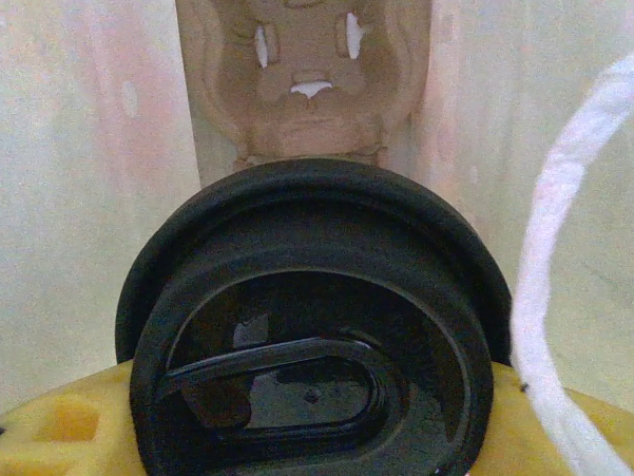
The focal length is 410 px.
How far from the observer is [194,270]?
3.04 inches

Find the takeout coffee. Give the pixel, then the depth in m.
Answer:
(313,328), 0.084 m

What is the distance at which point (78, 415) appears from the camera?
72mm

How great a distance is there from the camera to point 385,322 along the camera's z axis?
83mm

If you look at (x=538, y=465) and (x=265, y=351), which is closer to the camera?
(x=538, y=465)

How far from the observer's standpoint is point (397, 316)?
0.271 feet

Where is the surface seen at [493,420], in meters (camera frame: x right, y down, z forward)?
(0.032, 0.034, 0.075)

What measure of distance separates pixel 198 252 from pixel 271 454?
0.047 meters

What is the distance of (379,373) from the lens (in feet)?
0.273

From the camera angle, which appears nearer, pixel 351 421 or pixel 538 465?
pixel 538 465

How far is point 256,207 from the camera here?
8.8 cm

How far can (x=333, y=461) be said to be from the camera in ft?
0.294

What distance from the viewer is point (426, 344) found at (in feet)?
0.273

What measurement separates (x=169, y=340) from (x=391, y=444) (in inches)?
2.02

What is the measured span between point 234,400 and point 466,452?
0.161ft

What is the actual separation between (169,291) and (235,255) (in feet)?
0.051

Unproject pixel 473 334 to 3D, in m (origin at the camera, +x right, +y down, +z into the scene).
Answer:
(0.030, 0.018, 0.078)

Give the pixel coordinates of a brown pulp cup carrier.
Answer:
(303, 75)
